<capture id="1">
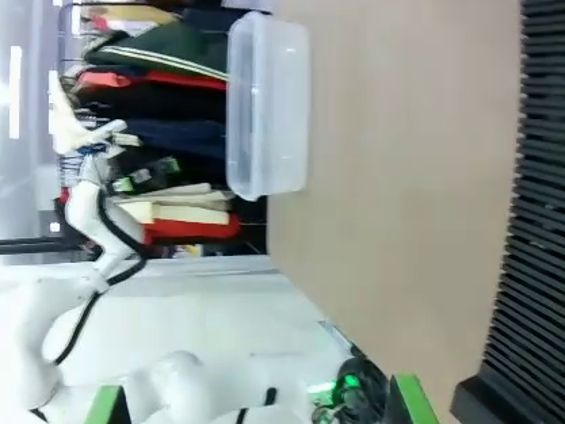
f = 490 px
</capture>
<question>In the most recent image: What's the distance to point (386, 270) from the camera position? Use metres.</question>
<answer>0.598</answer>
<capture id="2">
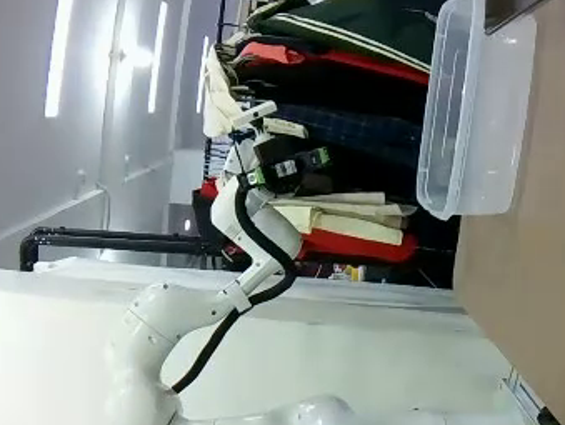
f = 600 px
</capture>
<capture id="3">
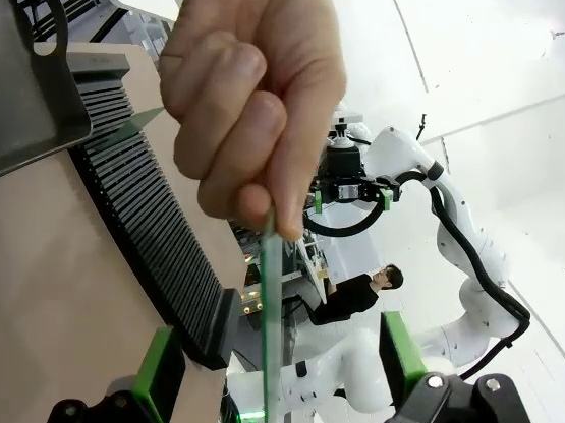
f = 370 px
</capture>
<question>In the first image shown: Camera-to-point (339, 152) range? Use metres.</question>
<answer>0.739</answer>
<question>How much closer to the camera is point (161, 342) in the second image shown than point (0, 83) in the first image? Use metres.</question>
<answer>3.305</answer>
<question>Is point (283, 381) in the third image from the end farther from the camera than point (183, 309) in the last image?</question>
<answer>Yes.</answer>
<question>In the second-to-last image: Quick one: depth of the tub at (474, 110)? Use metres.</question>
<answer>0.761</answer>
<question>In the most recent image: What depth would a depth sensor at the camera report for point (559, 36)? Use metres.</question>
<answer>3.251</answer>
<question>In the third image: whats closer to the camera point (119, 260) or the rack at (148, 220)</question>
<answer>point (119, 260)</answer>
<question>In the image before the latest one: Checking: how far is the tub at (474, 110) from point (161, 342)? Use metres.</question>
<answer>0.622</answer>
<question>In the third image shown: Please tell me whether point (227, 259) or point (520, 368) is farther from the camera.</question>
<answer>point (520, 368)</answer>
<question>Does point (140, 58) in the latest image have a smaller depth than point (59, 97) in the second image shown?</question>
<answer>Yes.</answer>
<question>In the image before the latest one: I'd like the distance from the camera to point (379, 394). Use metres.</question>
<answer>2.021</answer>
